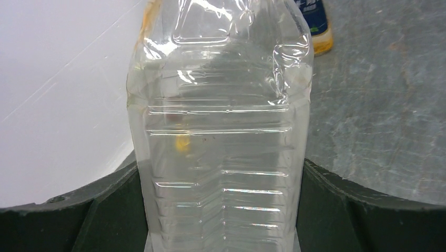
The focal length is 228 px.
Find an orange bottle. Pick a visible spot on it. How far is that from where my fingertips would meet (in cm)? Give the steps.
Where the fingertips would meet: at (223, 155), depth ~ 14.9 cm
Orange bottle: at (318, 26), depth ~ 42.7 cm
Ahead = object depth - fingertip depth = 42.7 - 14.9 = 27.8 cm
Right of the fingertips ~ 17.6 cm
Down from the fingertips ~ -20.8 cm
Straight-line distance = sqrt(ahead**2 + right**2 + down**2) = sqrt(27.8**2 + 17.6**2 + (-20.8)**2) = 38.9 cm
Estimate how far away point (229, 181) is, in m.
0.096
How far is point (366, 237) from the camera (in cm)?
6.4
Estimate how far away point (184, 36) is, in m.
0.085
